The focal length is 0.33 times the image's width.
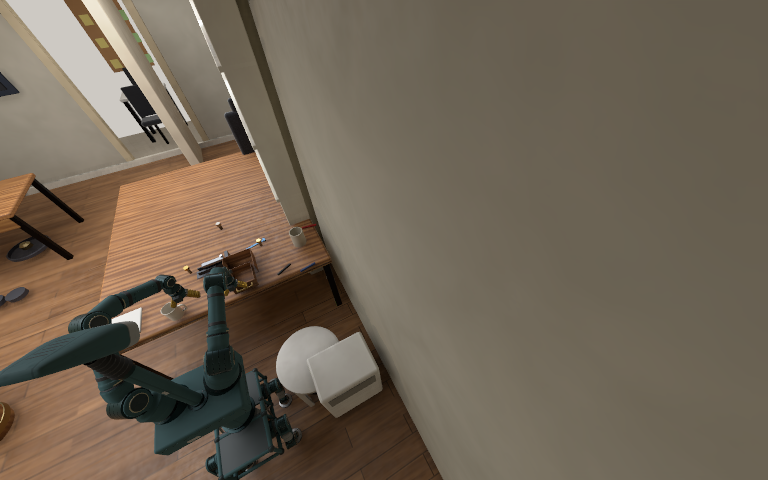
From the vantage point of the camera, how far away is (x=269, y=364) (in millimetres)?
2304

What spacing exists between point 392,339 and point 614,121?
4.524 ft

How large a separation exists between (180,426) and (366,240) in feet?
3.92

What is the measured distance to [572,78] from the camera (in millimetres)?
223

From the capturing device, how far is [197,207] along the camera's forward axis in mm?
2541

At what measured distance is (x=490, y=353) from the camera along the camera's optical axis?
533 mm

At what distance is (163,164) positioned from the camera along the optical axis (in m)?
4.45

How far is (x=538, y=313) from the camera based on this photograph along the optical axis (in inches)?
14.48

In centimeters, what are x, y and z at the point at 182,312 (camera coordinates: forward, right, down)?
(180.8, -132.1, 47.5)

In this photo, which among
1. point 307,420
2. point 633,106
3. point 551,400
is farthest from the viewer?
point 307,420

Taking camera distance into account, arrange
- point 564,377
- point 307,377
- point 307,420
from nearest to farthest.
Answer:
1. point 564,377
2. point 307,377
3. point 307,420

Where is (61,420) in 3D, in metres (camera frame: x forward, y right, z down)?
(2.100, -2.457, 1.375)

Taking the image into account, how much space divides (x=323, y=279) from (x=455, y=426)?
2.07 metres

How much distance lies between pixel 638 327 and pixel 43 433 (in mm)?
3566

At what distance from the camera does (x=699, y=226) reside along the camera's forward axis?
189mm

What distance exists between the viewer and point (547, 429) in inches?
18.03

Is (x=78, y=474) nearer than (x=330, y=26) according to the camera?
No

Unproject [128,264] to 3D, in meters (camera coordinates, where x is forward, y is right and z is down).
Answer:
(2.127, -1.972, 0.189)

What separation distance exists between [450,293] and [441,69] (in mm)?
413

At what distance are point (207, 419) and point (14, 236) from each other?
454.9cm

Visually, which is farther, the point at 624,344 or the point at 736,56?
the point at 624,344

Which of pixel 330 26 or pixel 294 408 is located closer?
pixel 330 26

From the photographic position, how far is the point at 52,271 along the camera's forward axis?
3.08 m
